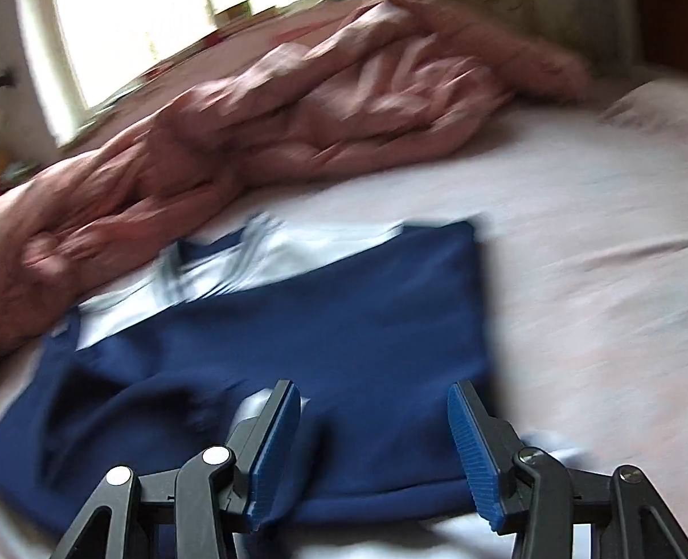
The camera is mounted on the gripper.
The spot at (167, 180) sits 20.6in from the camera.
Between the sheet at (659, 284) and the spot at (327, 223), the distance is 13.5in.
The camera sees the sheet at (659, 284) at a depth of 7.4in.
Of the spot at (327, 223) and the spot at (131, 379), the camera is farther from the spot at (327, 223).
